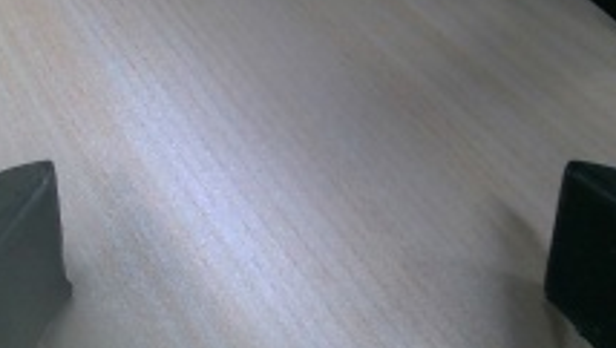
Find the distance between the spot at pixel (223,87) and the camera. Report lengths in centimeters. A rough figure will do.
12 cm
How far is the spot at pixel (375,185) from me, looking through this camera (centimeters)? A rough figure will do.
11 cm
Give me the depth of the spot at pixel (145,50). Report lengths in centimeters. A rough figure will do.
12 cm
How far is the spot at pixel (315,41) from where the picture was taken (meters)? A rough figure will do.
0.13 m
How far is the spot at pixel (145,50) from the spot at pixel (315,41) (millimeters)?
35 mm
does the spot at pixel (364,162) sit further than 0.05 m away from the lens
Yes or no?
yes
